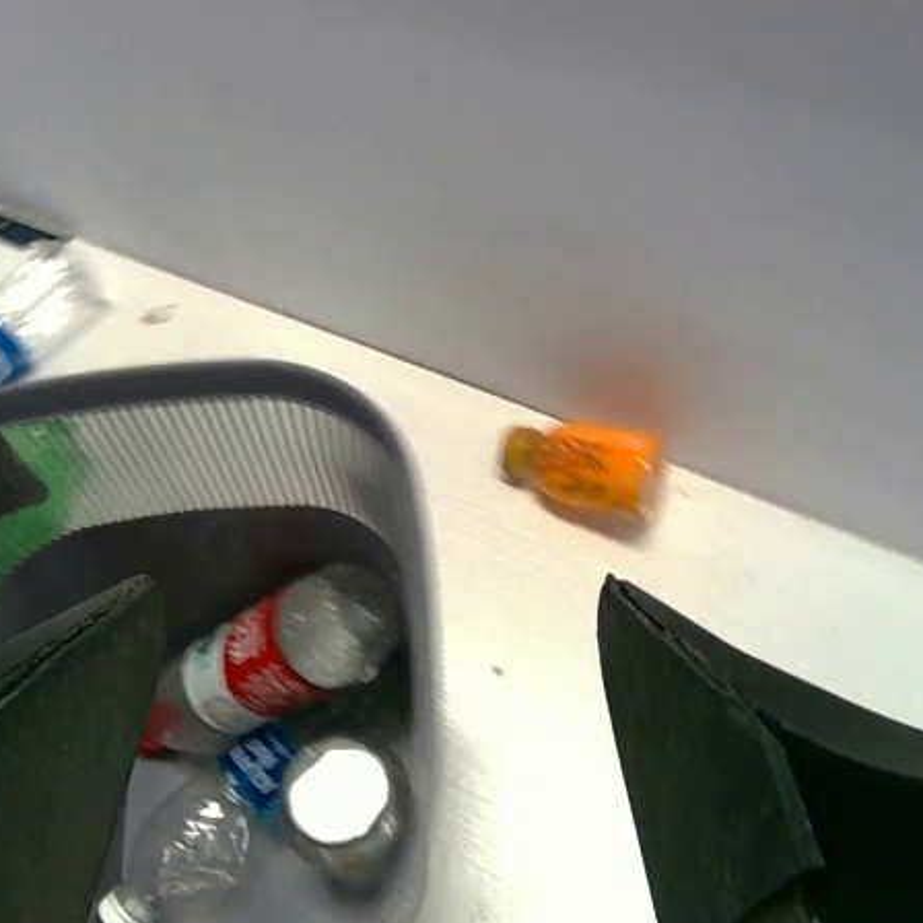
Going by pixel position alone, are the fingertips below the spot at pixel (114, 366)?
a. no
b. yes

b.

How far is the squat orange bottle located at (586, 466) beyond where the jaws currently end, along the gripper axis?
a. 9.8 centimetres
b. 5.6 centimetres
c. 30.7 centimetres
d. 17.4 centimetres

c.

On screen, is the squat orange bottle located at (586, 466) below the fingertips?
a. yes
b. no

b.

